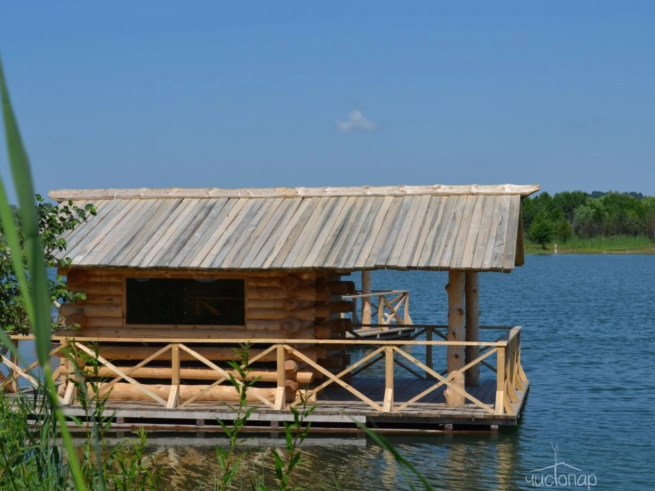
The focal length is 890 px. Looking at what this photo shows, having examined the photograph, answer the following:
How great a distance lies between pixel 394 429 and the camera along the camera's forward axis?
12.7 meters

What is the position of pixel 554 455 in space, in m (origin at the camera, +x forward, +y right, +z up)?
(11.93, 3.04, -2.82)

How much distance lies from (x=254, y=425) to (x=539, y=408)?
547cm

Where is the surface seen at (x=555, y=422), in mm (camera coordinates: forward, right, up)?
(14166, 3639, -2818)

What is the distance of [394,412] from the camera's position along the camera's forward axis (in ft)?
40.2

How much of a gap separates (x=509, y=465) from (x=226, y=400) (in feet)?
14.0

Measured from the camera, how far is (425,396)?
543 inches

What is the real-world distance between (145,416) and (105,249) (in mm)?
2548

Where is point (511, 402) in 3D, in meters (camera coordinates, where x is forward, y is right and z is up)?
(13.02, 2.70, -2.30)

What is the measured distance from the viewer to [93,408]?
36.2 feet

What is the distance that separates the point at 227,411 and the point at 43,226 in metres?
4.35

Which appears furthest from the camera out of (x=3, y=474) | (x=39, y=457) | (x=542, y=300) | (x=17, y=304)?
(x=542, y=300)

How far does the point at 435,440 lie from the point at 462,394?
74cm

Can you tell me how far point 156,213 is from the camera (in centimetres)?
1470

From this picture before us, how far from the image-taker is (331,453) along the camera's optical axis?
11847 mm

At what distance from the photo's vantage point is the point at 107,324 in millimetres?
13477

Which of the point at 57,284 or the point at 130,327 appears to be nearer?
the point at 57,284

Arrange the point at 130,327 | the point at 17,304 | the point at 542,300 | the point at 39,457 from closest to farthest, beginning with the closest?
1. the point at 39,457
2. the point at 17,304
3. the point at 130,327
4. the point at 542,300

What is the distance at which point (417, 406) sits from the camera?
500 inches

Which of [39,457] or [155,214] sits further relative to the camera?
[155,214]

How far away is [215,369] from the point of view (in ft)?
40.0

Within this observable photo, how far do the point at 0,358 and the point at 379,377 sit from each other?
11.3m

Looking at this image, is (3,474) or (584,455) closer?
(3,474)
